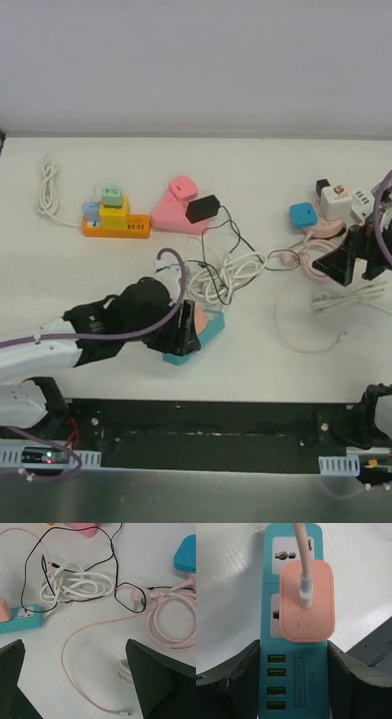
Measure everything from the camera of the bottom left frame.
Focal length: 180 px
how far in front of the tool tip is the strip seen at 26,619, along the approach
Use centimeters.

Approximately 16.1 cm.

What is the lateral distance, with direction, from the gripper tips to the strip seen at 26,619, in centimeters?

10.5 cm left, roughly.

